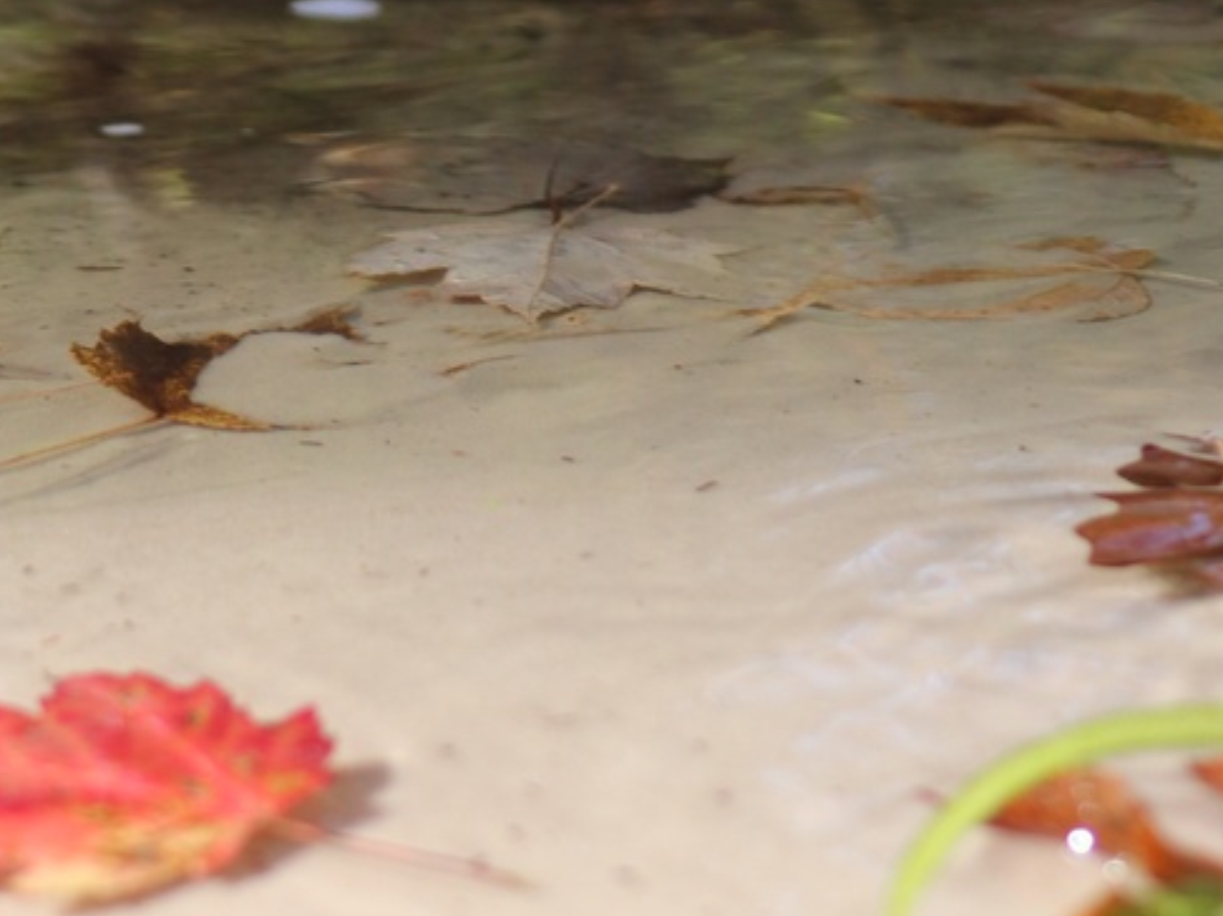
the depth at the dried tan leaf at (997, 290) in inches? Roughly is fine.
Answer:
22in
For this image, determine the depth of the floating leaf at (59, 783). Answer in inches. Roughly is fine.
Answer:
16in
